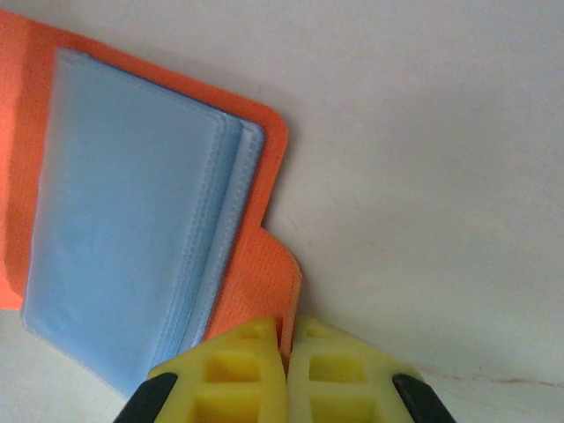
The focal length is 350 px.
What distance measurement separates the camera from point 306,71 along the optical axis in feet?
0.275

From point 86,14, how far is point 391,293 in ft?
0.393

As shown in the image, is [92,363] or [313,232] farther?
[92,363]

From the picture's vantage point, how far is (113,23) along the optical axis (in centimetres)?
10.2

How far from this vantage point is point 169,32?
0.095 meters

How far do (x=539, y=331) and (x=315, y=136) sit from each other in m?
0.067

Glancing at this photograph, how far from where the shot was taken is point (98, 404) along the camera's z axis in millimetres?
138

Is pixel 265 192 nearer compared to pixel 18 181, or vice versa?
pixel 265 192

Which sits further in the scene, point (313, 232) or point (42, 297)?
point (42, 297)

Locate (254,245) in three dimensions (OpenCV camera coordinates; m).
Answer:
(-0.007, 0.009, 0.092)

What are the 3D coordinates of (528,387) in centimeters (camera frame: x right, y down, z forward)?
(5.7, 4.0, 7.9)

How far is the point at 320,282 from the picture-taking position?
0.093m

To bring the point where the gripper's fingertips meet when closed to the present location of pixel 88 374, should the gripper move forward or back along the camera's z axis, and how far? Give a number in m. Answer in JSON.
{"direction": "forward", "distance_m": 0.043}

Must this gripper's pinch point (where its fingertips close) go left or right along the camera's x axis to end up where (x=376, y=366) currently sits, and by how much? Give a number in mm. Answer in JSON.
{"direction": "right", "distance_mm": 17}

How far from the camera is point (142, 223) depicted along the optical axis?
0.096m

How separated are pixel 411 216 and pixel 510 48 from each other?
0.039 metres

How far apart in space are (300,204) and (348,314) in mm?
32

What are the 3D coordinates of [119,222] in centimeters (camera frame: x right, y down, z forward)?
(-4.6, 0.3, 9.9)

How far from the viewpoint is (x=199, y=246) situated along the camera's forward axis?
0.092 metres

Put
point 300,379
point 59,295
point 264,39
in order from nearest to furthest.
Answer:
1. point 300,379
2. point 264,39
3. point 59,295

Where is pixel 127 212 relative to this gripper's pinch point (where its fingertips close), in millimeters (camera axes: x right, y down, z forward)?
(-44, -33, 3)

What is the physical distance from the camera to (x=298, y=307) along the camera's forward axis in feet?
0.317

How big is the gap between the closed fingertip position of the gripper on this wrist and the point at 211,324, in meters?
0.021

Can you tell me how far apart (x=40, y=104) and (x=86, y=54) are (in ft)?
0.074

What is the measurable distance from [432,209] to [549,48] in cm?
3.8

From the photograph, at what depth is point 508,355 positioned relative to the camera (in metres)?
0.079

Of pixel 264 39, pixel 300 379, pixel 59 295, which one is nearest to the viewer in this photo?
pixel 300 379
